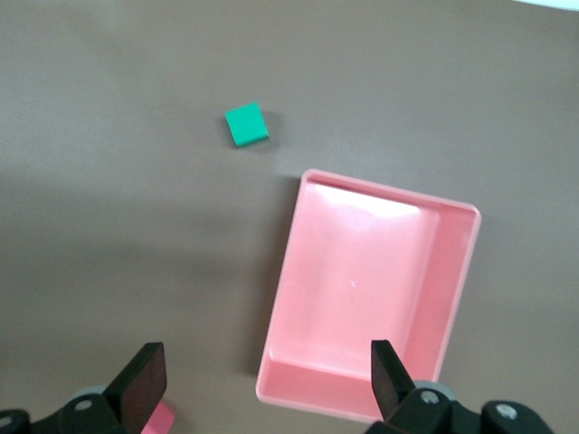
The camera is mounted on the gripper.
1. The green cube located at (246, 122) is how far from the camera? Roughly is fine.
49 cm
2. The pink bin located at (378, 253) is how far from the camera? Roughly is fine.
56 cm
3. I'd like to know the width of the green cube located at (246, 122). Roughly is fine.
5 cm
